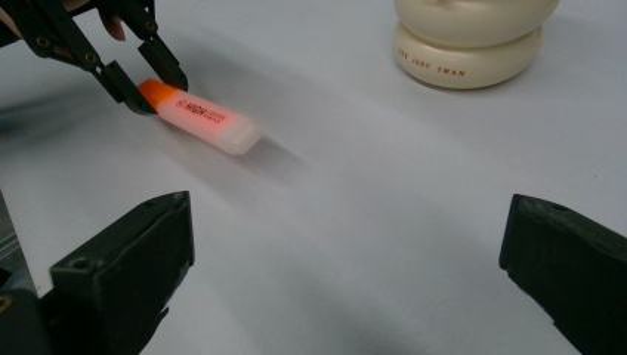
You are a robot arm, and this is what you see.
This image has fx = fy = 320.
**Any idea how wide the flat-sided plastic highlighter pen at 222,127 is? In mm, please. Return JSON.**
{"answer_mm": 23}

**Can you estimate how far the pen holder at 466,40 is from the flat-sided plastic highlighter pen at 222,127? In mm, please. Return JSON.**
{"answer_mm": 158}

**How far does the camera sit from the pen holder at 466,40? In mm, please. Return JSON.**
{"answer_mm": 197}

